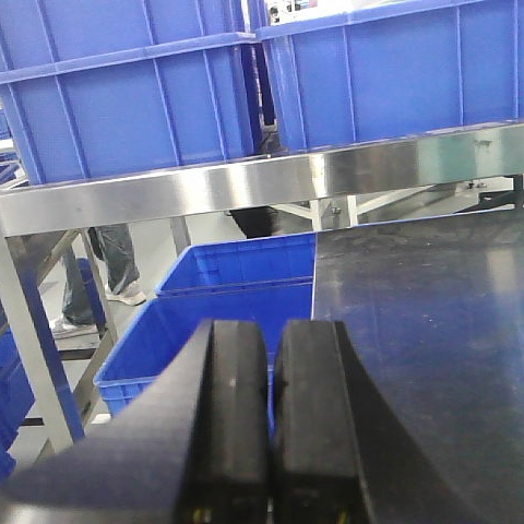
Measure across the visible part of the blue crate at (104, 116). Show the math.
Real size ≈ 32.0 cm
Endpoints: (12, 132), (247, 93)
Size in the image = √((247 − 12)² + (132 − 93)²) = 238 px
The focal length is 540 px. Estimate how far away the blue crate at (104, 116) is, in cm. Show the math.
Depth = focal length × real size / size in the image = 540 × 32.0 / 238 = 72.6 cm
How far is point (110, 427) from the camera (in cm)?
7.6
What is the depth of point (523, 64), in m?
0.664
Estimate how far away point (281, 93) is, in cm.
70.8
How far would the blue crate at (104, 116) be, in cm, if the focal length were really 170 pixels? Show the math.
Depth = focal length × real size / size in the image = 170 × 32.0 / 238 = 22.9 cm
